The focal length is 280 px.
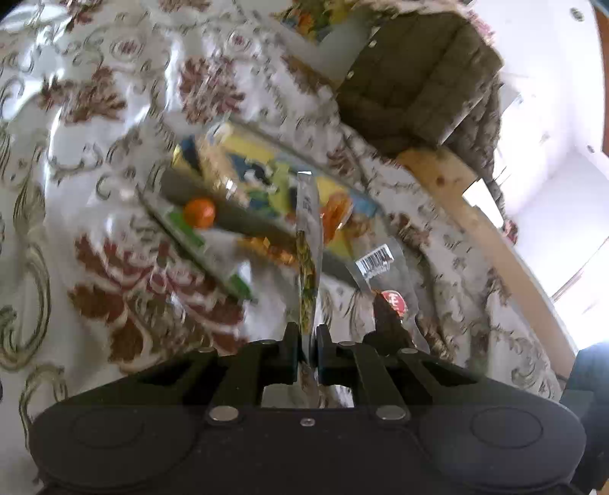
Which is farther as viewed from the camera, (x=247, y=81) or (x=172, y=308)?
(x=247, y=81)

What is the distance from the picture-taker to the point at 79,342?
4.68 inches

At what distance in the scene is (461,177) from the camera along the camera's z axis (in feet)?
2.142

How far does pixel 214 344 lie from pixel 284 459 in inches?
6.60

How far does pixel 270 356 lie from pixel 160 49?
1.720 feet

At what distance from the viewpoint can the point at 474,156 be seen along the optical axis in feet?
2.538

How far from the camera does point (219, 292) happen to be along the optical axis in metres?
0.237

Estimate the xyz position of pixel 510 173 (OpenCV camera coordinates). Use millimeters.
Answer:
(1713, -752, 1880)

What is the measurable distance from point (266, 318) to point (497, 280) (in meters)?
0.455

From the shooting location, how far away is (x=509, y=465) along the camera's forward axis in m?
0.034

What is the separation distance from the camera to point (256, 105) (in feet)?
1.706

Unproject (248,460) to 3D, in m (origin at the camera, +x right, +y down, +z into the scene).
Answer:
(-0.011, 0.038, 0.045)

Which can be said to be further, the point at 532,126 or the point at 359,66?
the point at 532,126

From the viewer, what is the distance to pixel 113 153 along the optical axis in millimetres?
243

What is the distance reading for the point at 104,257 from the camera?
0.167m

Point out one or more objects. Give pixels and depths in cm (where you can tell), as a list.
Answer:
- tray (178, 182): 26.6 cm
- flat snack packet (309, 262)

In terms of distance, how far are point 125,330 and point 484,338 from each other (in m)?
0.477

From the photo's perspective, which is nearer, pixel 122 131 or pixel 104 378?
pixel 104 378
